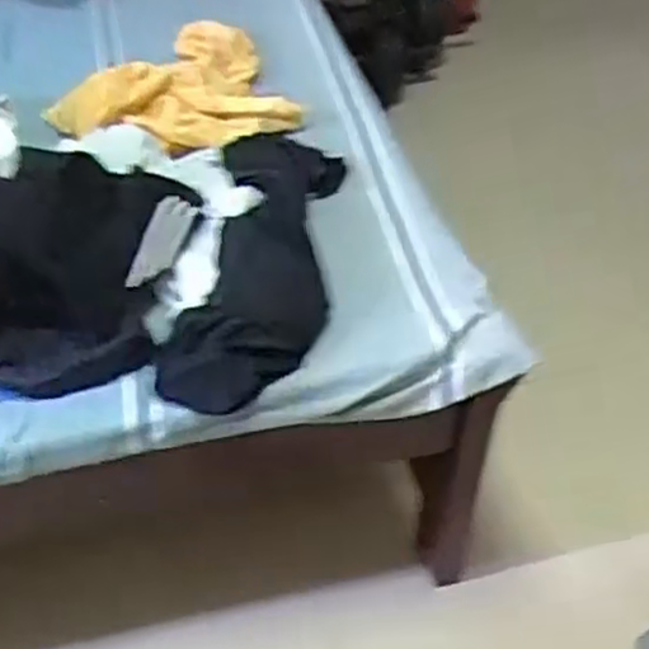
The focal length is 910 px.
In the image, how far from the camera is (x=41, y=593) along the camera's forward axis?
112.1 cm

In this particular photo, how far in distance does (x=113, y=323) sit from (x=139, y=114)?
0.337 m

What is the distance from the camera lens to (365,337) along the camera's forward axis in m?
0.967

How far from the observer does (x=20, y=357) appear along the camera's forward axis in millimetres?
917

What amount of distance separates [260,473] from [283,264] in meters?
0.234

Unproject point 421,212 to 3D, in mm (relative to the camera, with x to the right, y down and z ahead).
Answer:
(122, -141, 1168)

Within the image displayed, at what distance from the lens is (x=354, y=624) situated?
1.185 metres

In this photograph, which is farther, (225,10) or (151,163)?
(225,10)

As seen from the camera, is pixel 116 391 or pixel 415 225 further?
pixel 415 225

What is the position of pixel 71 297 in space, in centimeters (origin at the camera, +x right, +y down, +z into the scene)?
(-27.0, -2.9, 96.2)

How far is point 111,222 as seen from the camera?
1021 millimetres

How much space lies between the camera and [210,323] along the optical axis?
3.034 feet

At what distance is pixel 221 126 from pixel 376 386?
456mm

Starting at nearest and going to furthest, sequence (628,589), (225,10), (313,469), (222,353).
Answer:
(222,353) < (313,469) < (628,589) < (225,10)

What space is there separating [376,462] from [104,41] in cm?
88.3

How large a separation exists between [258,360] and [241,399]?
44 millimetres

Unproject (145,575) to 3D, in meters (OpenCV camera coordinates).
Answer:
(-0.231, 0.324, 1.144)

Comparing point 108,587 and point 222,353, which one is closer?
point 222,353

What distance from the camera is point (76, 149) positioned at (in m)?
1.074

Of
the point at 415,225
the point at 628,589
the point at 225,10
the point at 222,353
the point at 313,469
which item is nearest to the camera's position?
the point at 222,353

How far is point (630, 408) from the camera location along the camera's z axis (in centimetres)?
180.9

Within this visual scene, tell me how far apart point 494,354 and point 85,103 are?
0.641 metres

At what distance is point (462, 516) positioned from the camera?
120.7 cm
